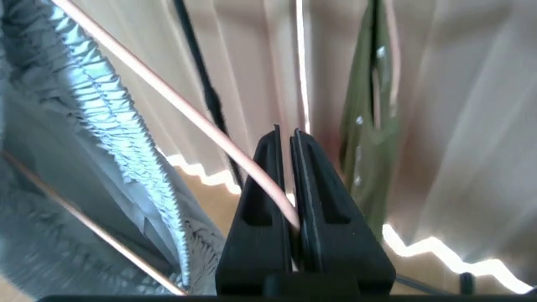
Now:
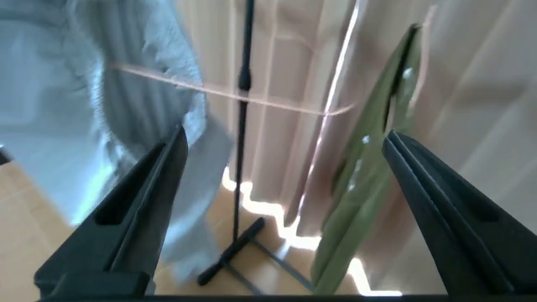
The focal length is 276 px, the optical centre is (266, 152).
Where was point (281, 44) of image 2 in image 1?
[233, 38]
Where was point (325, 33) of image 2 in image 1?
[274, 15]
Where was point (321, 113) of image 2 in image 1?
[300, 96]
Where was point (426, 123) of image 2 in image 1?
[412, 73]
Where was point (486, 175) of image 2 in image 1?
[488, 105]
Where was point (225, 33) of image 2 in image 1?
[171, 48]
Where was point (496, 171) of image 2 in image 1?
[498, 98]
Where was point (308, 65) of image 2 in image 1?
[269, 53]
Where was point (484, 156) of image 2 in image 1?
[482, 87]
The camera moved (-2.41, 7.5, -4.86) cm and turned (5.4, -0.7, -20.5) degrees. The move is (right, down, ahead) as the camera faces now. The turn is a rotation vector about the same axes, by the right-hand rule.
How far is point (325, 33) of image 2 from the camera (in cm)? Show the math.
Match in image 1: (274, 15)
Lens distortion: small
Corrected for the turn = (274, 15) rotated by (-5.4, 0.7, 20.5) degrees = (318, 57)
Shift in y = 57 − 33 = 24 px
Pixels from centre = 57 − 152 = -95 px
Depth = (focal length × move down − pixels from centre × move ahead) ÷ shift = (276 × 7.5 − (-95) × (-4.86)) ÷ 24 = (2070 − 461.7) ÷ 24 = 1608.3 ÷ 24 = 67.0 cm
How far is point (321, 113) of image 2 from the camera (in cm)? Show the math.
Match in image 1: (300, 96)
Lens distortion: small
Corrected for the turn = (300, 96) rotated by (-5.4, 0.7, 20.5) degrees = (316, 138)
Shift in y = 138 − 113 = 25 px
Pixels from centre = 138 − 152 = -14 px
Depth = (focal length × move down − pixels from centre × move ahead) ÷ shift = (276 × 7.5 − (-14) × (-4.86)) ÷ 25 = (2070 − 68.04) ÷ 25 = 2001.96 ÷ 25 = 80.1 cm
